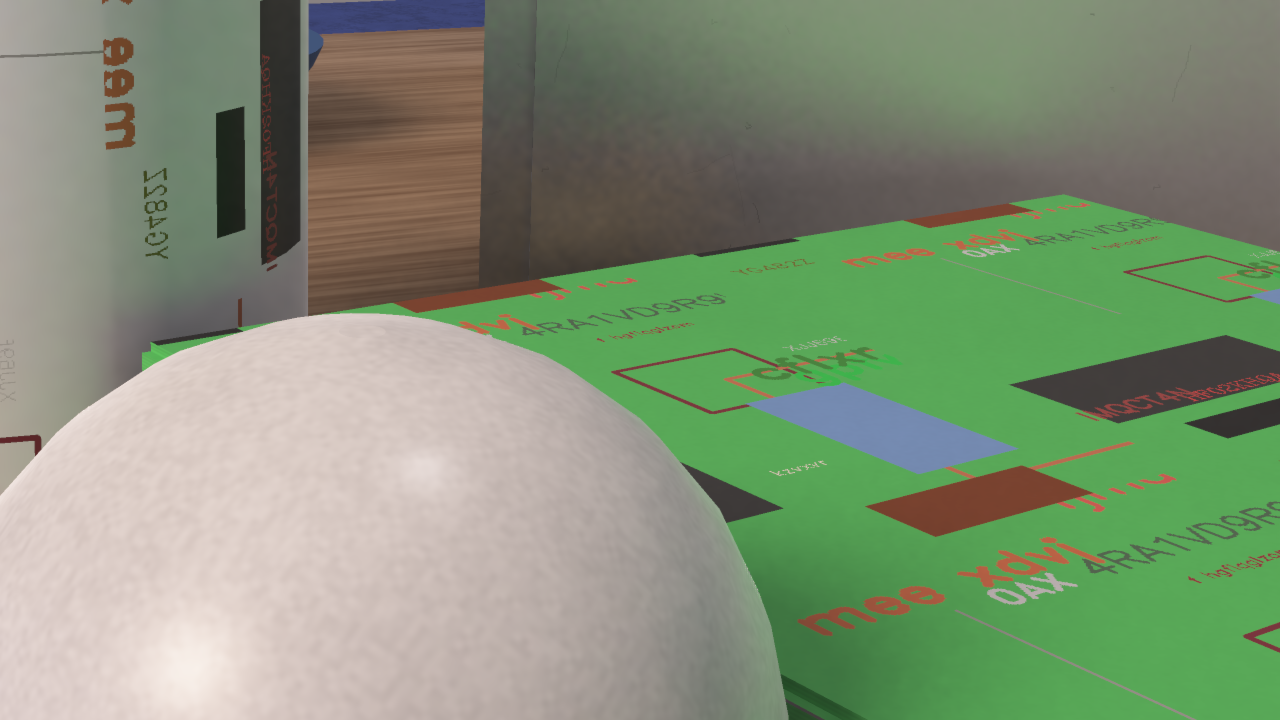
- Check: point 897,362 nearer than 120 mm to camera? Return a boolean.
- False
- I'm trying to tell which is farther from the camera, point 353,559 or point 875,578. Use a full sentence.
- Of point 353,559 and point 875,578, the one sitting further away is point 875,578.
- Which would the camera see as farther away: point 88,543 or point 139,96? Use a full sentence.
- Of point 88,543 and point 139,96, the camera is farther from point 139,96.
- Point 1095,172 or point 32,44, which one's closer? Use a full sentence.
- Of point 32,44 and point 1095,172, the shallower in depth is point 32,44.
